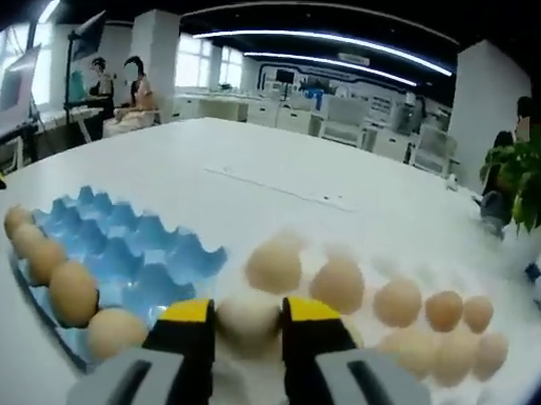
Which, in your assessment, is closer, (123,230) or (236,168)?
(123,230)

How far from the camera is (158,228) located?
195 mm

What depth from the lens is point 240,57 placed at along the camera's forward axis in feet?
17.554

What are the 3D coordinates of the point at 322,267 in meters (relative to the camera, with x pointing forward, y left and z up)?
(0.155, -0.039, -0.048)

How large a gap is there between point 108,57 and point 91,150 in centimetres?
461.7

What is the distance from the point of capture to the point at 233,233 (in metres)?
0.254

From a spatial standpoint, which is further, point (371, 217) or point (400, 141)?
point (400, 141)

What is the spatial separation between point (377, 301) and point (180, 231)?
6.92 inches

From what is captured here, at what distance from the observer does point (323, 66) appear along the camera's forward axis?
5467mm

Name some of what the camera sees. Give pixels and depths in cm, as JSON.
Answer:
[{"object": "pale egg", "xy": [248, 315], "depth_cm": 10.1}, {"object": "blue egg tray", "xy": [125, 251], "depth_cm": 15.5}]

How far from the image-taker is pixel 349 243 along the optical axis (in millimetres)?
267

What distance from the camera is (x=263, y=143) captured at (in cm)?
66.6

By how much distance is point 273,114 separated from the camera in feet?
8.027

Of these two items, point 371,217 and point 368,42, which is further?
point 368,42

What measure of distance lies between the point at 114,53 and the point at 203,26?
2231 mm

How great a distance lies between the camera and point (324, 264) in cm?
15.7

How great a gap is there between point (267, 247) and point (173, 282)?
0.077m

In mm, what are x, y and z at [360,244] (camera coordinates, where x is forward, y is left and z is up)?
(268, -118, -55)
